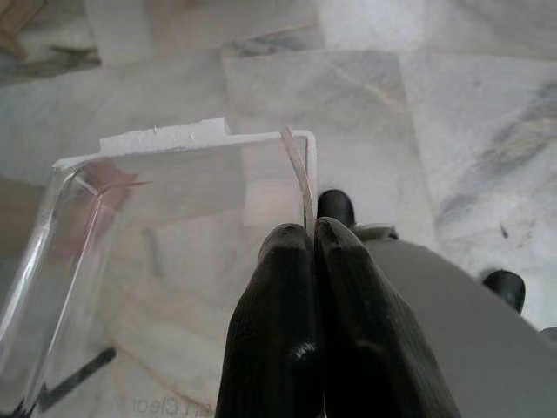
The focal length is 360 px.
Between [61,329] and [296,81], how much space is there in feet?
2.020

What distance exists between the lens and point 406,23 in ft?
2.181

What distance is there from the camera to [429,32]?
660 millimetres

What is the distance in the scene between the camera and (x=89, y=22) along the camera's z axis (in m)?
0.711

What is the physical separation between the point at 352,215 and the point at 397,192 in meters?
0.093

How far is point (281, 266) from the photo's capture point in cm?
6.9

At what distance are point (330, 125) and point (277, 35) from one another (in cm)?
20.4

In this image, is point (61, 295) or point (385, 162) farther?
point (385, 162)

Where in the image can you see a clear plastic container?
(165, 226)

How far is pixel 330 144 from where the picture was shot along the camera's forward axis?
2.132ft

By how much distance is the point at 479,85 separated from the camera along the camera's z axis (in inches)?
25.46

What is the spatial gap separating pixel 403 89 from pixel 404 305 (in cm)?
66.3

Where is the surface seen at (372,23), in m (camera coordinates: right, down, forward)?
(0.171, -0.348, 0.668)

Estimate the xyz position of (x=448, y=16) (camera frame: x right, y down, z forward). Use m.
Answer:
(0.311, -0.358, 0.663)

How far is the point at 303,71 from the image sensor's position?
665mm

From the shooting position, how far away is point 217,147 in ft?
0.441

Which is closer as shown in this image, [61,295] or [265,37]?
[61,295]
